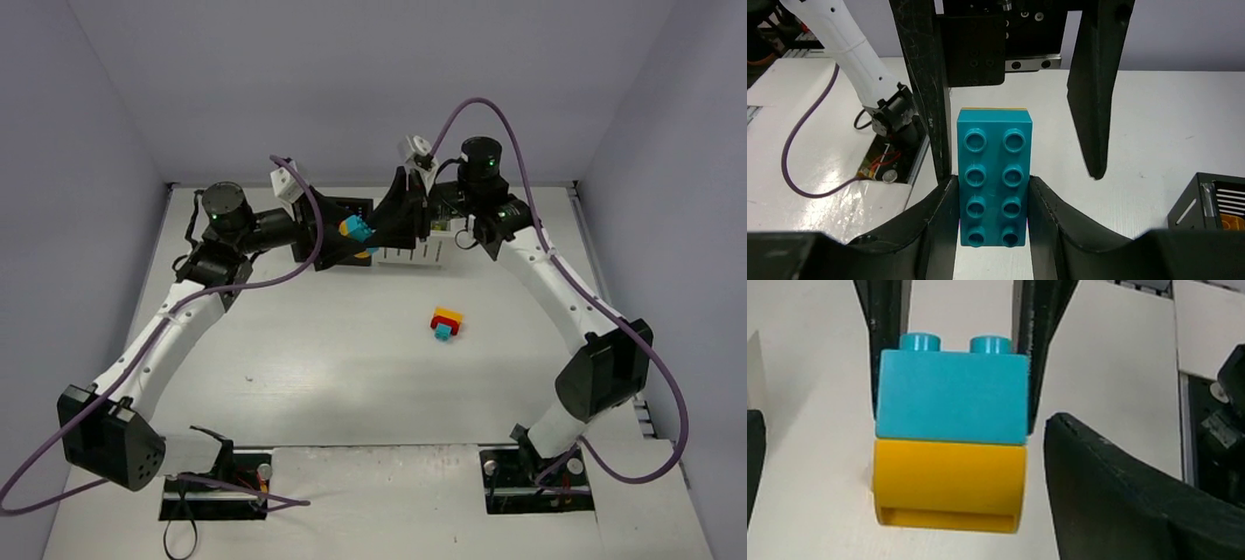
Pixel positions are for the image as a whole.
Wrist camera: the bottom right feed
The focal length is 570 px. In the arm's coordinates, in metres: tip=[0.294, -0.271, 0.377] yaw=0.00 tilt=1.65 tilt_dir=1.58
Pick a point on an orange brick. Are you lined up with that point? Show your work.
Orange brick: at (948, 489)
Where the gripper would land, going straight down: (899, 423)
Error right in the image ≈ 0.009 m
Error up in the image ≈ -0.030 m
Image right, in the arm's axes = (cos(yaw), sin(yaw)) = (cos(0.00), sin(0.00)) = (1.000, 0.000)
Image up, in the arm's axes = (-sin(yaw), cos(yaw)) = (0.000, 1.000)
Move = error right · image right + error up · image up = 0.009 · (1.000, 0.000) + (-0.030) · (0.000, 1.000) = (0.009, -0.030) m
New position = tip + move = (0.294, -0.271) + (0.009, -0.030) = (0.303, -0.301) m
Length of the move = √(0.009² + (-0.030)²) = 0.031 m
Lined up (within 0.02 m)? 0.031 ≥ 0.02, so no
